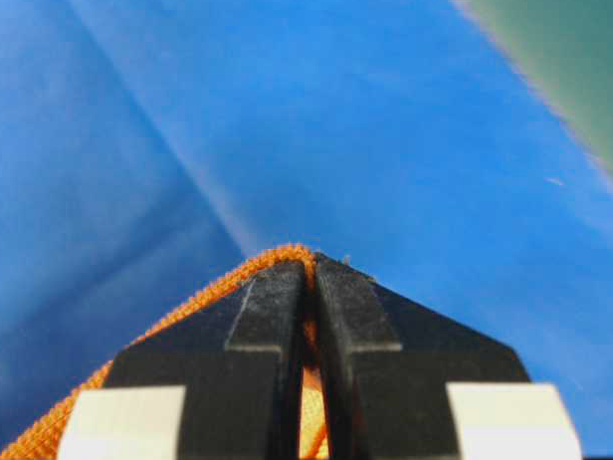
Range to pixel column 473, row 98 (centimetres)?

31.8 cm

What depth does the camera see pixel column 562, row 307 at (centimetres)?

29.2 cm

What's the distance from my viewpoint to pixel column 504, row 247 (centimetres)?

29.7 cm

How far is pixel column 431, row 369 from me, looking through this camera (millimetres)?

89 mm

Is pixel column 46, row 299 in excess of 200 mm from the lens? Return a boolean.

true

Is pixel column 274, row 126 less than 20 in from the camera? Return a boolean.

true

